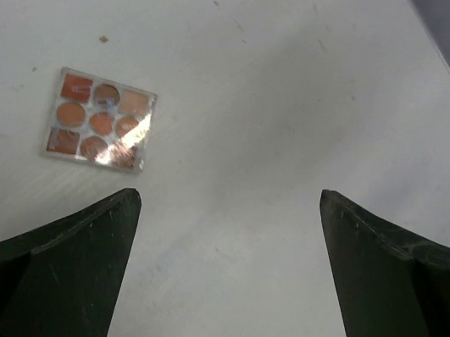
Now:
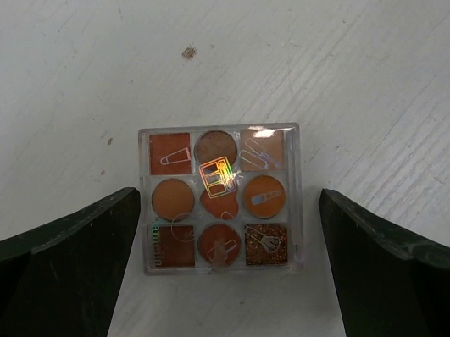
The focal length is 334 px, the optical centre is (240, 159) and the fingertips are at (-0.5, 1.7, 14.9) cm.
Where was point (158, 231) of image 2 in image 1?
[56, 130]
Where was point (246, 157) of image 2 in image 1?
[123, 103]
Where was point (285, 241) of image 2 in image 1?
[134, 155]
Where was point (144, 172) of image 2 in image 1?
[57, 92]
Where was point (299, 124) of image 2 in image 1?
[157, 97]
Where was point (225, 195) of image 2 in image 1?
[106, 120]
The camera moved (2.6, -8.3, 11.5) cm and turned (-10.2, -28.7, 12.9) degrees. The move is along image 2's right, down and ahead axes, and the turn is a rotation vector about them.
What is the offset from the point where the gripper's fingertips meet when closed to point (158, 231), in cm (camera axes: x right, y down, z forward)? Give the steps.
In image 1: (56, 130)
Lens distortion: small
With the camera's turn undone = (56, 130) rotated by (10.2, 28.7, -12.9) degrees = (229, 96)
Disparity in y = 96 - 231 = -135 px
Pixels from centre = 96 - 159 = -63 px
Depth = (focal length * move down - pixels from centre * move ahead) / disparity = (334 * (-8.3) - (-63) * 11.5) / (-135) = (-2772.2 - (-724.5)) / (-135) = -2047.7 / (-135) = 15.2 cm
Right of the camera = (x - centre x) * depth / focal length = (158 - 240) * 15.2 / 334 = -3.7 cm
Down from the camera = (y - centre y) * depth / focal length = (231 - 159) * 15.2 / 334 = 3.3 cm
From the fingertips = (right, down, depth) - fingertips = (-3.7, 3.3, 15.2) - (-0.5, 1.7, 14.9) = (-3.2, 1.6, 0.3) cm
Between the fingers? maybe
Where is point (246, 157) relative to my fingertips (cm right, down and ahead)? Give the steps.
In image 1: (123, 103)
Lens distortion: small
With the camera's turn undone = (123, 103) rotated by (10.2, 28.7, -12.9) degrees = (277, 52)
Disparity in y = 52 - 157 = -105 px
Pixels from centre = 52 - 159 = -107 px
Depth = (focal length * move down - pixels from centre * move ahead) / disparity = (334 * (-8.3) - (-107) * 11.5) / (-105) = (-2772.2 - (-1230.5)) / (-105) = -1541.7 / (-105) = 14.7 cm
Right of the camera = (x - centre x) * depth / focal length = (246 - 240) * 14.7 / 334 = 0.3 cm
Down from the camera = (y - centre y) * depth / focal length = (157 - 159) * 14.7 / 334 = -0.1 cm
From the fingertips = (right, down, depth) - fingertips = (0.3, -0.1, 14.7) - (-0.5, 1.7, 14.9) = (0.8, -1.8, -0.2) cm
Between the fingers? maybe
